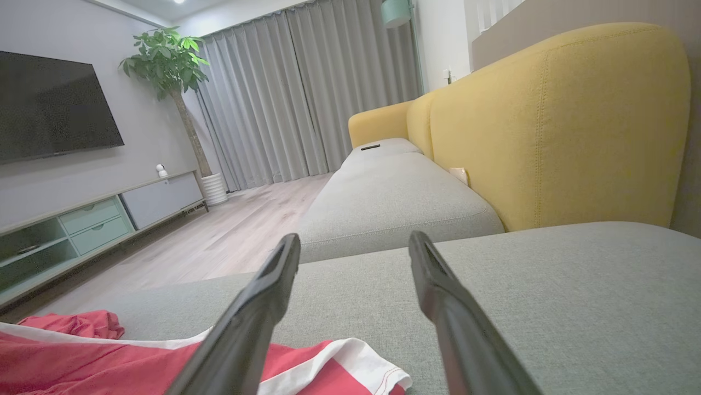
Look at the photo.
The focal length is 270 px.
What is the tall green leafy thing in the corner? Plant
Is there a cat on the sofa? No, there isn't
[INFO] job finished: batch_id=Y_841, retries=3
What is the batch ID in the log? Y_841
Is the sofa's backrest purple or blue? Yellow
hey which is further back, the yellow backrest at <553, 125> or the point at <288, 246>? yellow backrest at <553, 125>
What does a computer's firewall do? Filters network traffic
